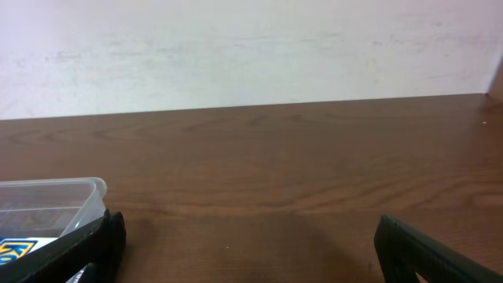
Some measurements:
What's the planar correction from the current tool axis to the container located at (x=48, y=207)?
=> The sideways and vertical offset from the gripper's axis to the container located at (x=48, y=207) is 8.2 inches to the left and 3.9 inches down.
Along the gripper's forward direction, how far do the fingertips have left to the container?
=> In the gripper's forward direction, the gap from the tips to the container measures 5.3 inches.
